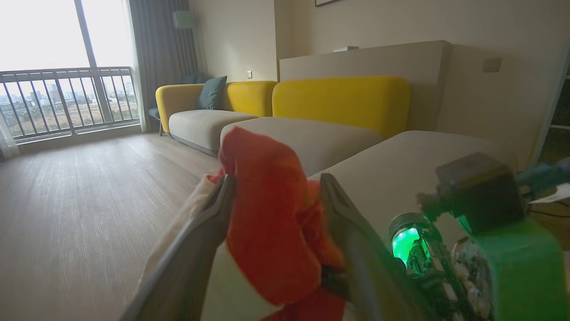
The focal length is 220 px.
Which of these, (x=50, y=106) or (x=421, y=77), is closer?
(x=421, y=77)

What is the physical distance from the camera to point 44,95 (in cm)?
259.3

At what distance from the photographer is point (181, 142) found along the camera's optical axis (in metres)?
2.451

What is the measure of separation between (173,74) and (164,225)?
297.9 centimetres

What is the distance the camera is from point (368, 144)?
1.177 meters

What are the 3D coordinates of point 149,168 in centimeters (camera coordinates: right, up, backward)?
(-114.6, -12.2, -185.6)

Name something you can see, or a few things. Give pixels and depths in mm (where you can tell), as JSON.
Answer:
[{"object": "wood floor", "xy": [80, 201], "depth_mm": 1368}, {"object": "railed window", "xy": [54, 53]}, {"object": "grey curtain", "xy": [156, 58], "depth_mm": 3158}]

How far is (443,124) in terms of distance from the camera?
5.135 feet

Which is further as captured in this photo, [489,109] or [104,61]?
[104,61]

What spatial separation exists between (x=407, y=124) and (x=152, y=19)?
353.3cm

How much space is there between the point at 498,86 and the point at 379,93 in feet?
2.705

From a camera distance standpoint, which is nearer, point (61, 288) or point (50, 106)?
point (61, 288)

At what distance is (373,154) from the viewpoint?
2.887 ft

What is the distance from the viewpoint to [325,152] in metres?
1.054

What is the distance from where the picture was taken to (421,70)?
1.354 m

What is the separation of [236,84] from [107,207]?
169.4cm

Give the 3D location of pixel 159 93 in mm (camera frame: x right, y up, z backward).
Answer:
(-1505, 736, -2627)

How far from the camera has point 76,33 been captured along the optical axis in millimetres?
2709
